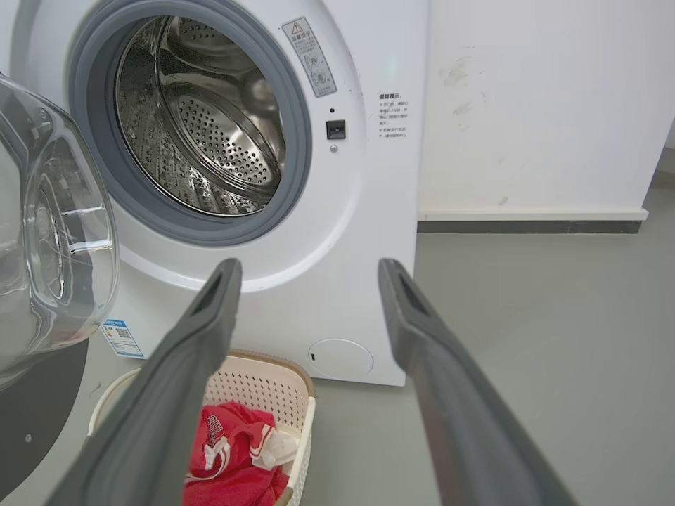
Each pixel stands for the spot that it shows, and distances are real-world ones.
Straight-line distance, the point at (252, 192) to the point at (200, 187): 4.9 in.
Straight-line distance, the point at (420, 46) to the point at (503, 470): 14.7 in.
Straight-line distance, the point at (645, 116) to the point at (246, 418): 44.9 in.
